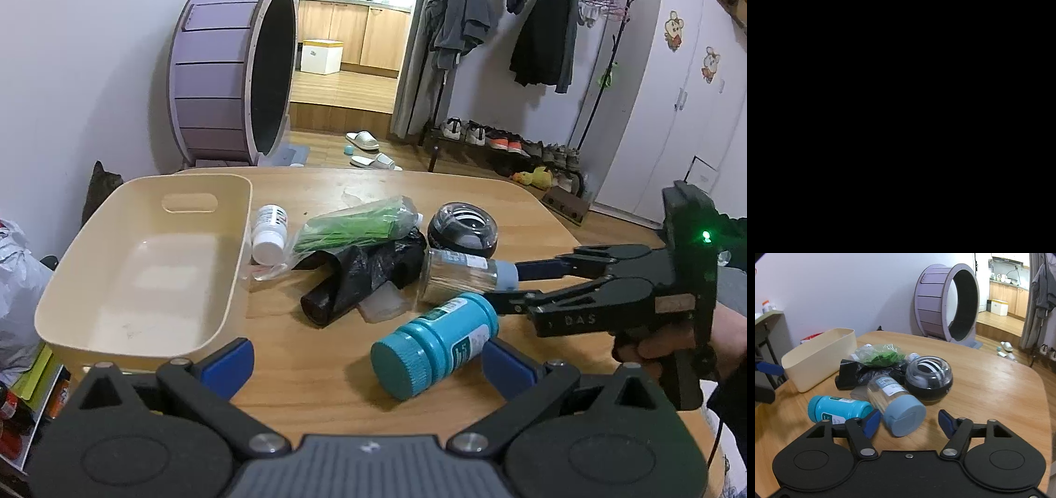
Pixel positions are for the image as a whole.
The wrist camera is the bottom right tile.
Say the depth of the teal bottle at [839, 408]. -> About 151 mm.
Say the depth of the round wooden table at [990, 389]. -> About 223 mm.
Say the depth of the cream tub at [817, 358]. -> About 247 mm.
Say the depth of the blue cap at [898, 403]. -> About 150 mm.
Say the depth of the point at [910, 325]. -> About 1287 mm.
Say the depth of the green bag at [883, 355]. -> About 230 mm.
